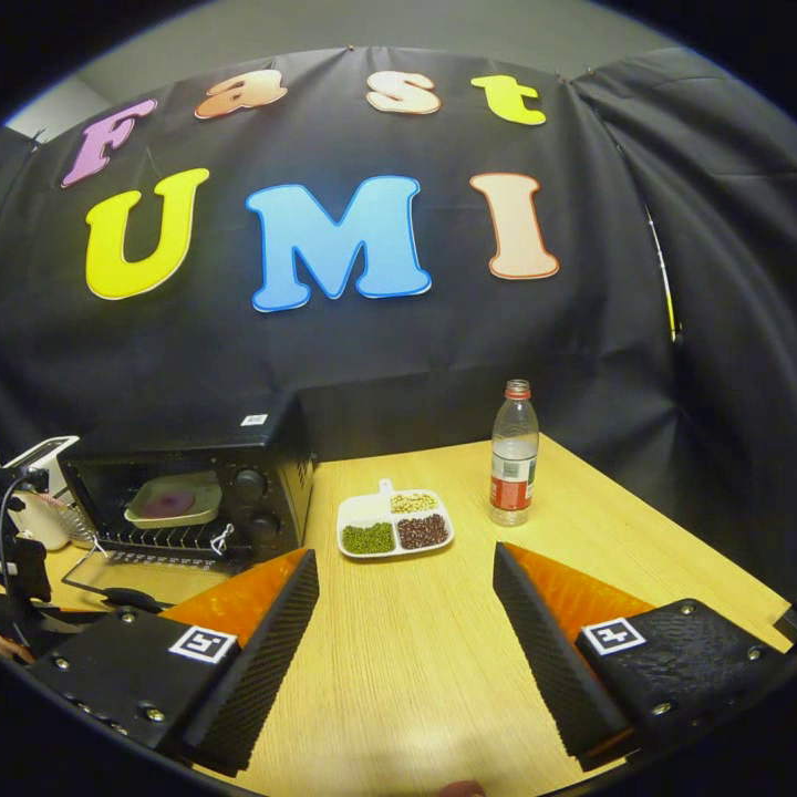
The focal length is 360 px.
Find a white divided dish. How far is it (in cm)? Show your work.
Position in the image: (363, 510)
Endpoints: (337, 524), (446, 511)
Apparent size = √((446 - 337)² + (524 - 511)²) = 110 px
True size ≈ 15.5 cm
Distance from the camera = focal length × true size / apparent size = 360 × 15.5 / 110 = 50.7 cm
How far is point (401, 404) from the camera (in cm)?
69.4
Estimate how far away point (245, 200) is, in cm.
55.1
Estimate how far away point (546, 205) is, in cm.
65.2
